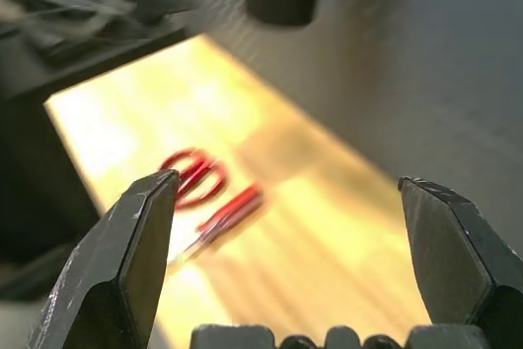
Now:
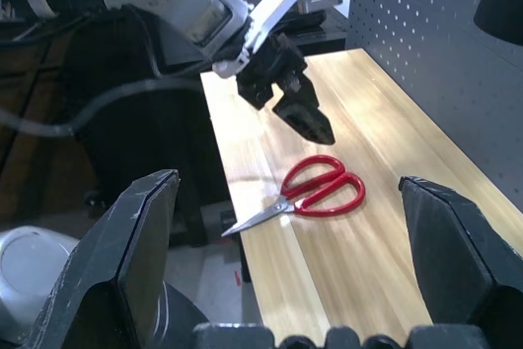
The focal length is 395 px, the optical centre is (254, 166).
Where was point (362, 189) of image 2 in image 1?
[221, 175]
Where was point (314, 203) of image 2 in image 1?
[184, 195]
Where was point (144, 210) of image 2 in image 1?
on the gripper
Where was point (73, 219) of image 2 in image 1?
out of view
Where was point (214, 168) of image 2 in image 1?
hidden
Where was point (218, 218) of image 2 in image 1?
hidden
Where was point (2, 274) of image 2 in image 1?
out of view
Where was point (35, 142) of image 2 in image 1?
out of view
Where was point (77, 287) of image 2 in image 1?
on the gripper
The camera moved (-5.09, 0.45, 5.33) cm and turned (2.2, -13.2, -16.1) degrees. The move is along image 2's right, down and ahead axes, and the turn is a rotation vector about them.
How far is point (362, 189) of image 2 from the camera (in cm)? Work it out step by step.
Match in image 1: (221, 175)
Lens distortion: small
Without the rotation = (221, 175) rotated by (-2.2, 13.2, 16.1) degrees = (308, 193)
Parallax in x = 308 - 362 = -54 px
Pixels from centre = 308 - 254 = 54 px
Depth = (focal length × move right - pixels from centre × move ahead) / parallax = (395 × (-5.09) - 54 × 5.33) / (-54) = (-2010.55 - 287.82) / (-54) = -2298.37 / (-54) = 42.6 cm
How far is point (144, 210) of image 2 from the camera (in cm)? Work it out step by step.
Match in image 1: it moves with the camera, so can't triangulate
Depth by eye ≈ 9.4 cm
